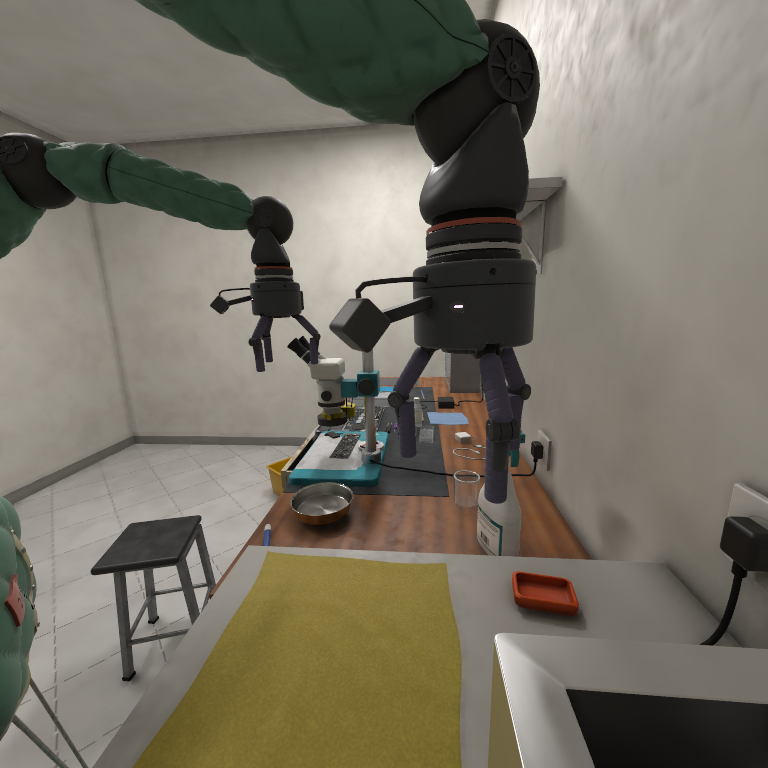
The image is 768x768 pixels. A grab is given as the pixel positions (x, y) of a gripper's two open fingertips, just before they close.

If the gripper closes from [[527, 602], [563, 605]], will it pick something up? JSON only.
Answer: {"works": false, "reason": "too_narrow"}

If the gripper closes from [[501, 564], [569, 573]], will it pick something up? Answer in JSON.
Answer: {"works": false, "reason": "misses"}

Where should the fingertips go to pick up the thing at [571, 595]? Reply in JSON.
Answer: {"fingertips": [[541, 571], [546, 626]]}

